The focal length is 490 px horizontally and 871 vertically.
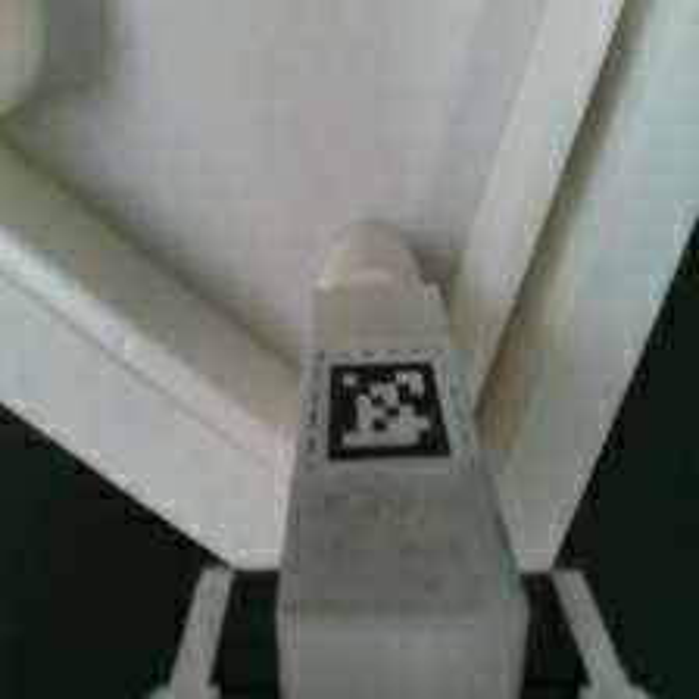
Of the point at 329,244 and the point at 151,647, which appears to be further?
the point at 151,647

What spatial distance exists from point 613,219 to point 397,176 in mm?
55

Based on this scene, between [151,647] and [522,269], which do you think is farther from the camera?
[151,647]

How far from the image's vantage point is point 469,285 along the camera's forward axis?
135mm

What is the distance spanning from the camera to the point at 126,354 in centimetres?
12.4

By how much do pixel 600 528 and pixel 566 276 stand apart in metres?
0.07

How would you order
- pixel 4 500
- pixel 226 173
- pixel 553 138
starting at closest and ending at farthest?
1. pixel 553 138
2. pixel 226 173
3. pixel 4 500

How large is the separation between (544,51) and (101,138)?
12.2 cm

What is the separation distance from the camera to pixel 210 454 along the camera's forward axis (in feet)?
0.42

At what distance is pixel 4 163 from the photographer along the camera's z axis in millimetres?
134

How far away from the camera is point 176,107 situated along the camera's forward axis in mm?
138

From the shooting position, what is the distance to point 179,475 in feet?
0.43

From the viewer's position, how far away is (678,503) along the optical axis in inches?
6.25

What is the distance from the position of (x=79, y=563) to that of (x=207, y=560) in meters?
0.04

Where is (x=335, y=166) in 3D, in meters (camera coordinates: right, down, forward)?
(-0.005, -0.028, 0.139)

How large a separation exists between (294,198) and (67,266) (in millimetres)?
59

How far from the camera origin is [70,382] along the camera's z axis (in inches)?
4.97

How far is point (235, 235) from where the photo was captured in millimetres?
144

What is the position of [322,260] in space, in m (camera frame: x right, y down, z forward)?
(-0.009, -0.014, 0.145)

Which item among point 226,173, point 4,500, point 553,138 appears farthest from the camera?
point 4,500

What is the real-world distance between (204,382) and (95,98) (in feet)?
0.19

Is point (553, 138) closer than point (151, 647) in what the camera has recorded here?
Yes

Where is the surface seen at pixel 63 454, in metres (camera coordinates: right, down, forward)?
(-0.096, 0.020, 0.163)
